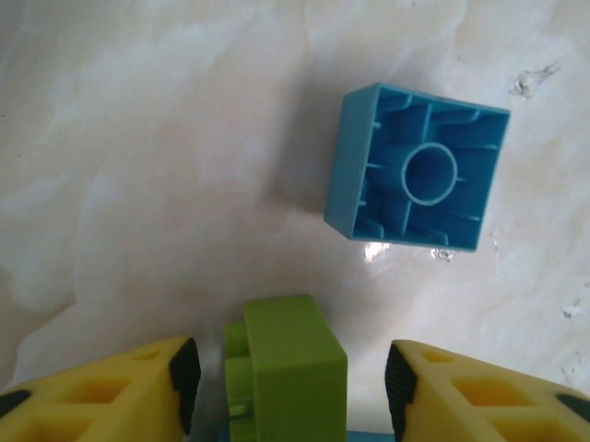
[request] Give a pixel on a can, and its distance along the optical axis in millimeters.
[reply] not visible
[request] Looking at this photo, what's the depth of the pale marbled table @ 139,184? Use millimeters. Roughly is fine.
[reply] 88
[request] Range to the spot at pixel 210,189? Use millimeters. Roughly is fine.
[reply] 91
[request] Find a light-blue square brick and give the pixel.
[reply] 419,169
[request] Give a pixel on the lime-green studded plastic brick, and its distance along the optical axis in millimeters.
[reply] 287,354, 73 mm
